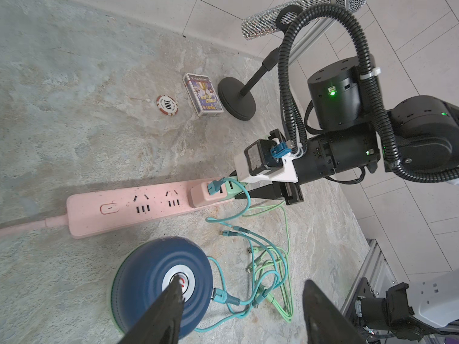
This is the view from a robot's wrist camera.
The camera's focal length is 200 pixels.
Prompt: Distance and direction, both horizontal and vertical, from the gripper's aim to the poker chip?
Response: Left: 13.8 centimeters, up: 1.9 centimeters

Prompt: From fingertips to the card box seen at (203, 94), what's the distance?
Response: ~39.3 centimeters

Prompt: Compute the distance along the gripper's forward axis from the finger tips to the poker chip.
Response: ~32.2 centimeters

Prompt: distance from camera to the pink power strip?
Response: ~24.7 centimeters

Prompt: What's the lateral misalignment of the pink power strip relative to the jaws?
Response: Left: 14.3 centimeters

